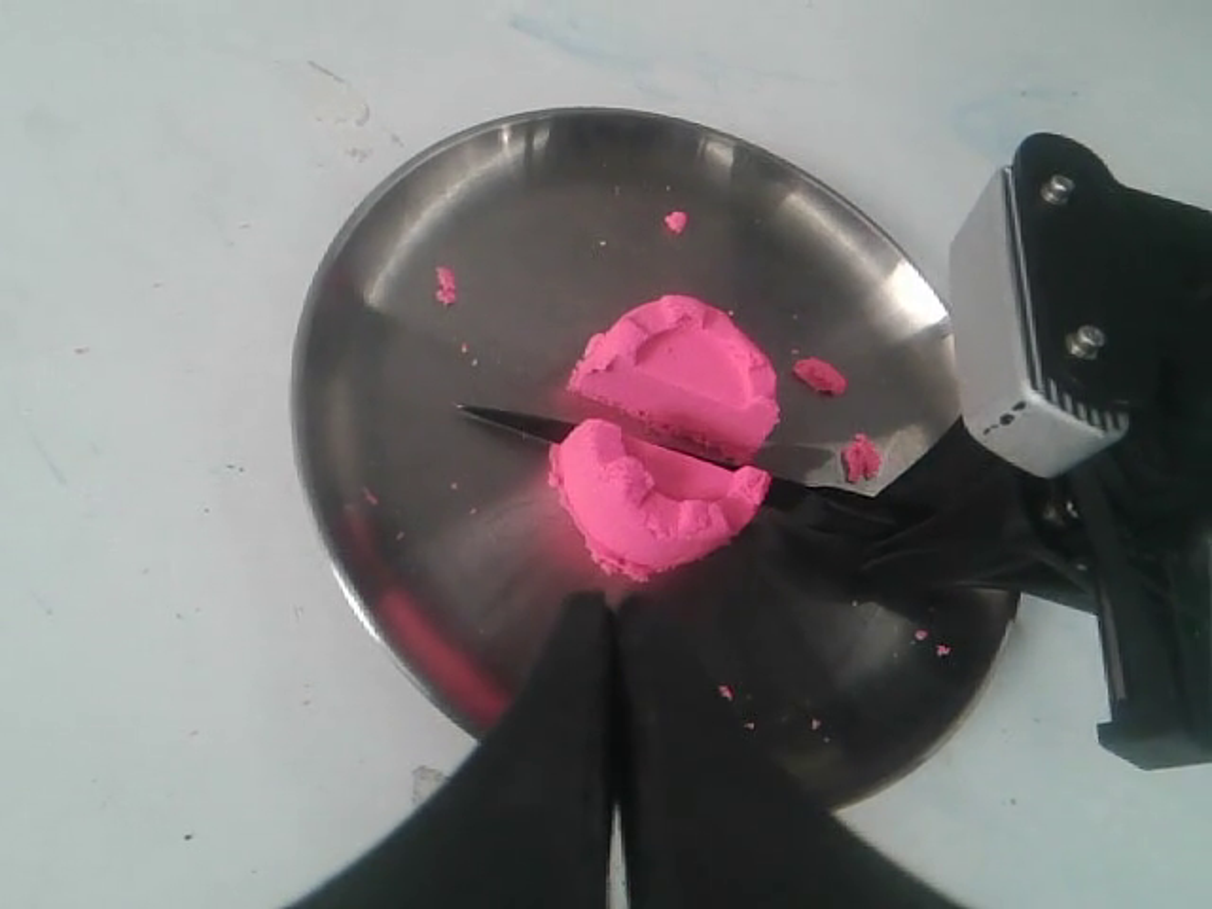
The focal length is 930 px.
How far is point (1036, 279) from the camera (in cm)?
18.3
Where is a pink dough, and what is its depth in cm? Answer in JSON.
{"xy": [650, 506], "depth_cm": 28.9}
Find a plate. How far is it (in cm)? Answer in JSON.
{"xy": [457, 550], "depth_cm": 28.7}
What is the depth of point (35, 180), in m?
0.309
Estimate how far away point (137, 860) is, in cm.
22.7
